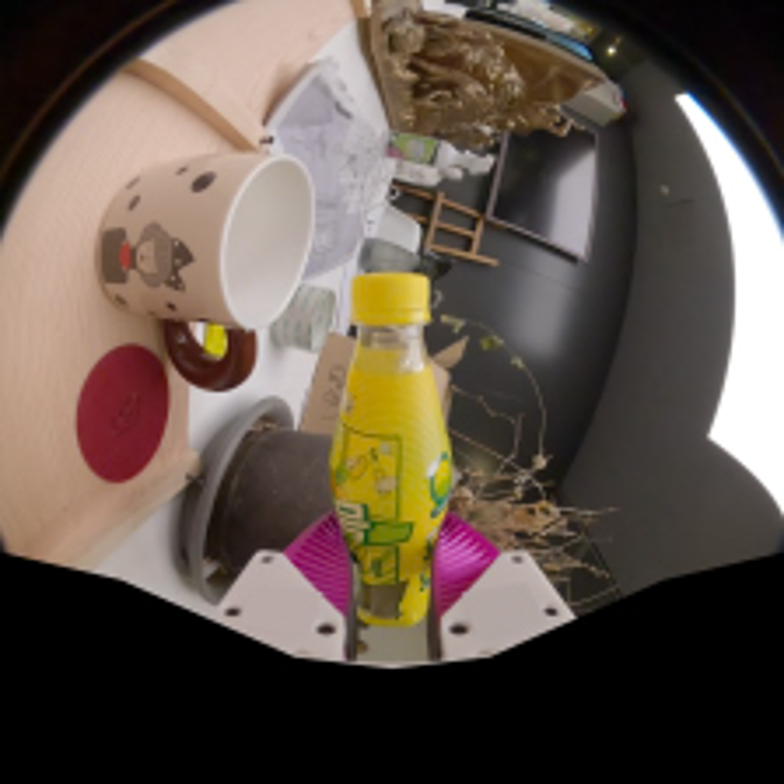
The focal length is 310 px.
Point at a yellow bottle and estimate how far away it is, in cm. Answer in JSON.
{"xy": [390, 460], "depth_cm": 10.5}
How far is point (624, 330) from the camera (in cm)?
212.7
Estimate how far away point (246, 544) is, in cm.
23.3
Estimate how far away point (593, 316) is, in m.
2.152
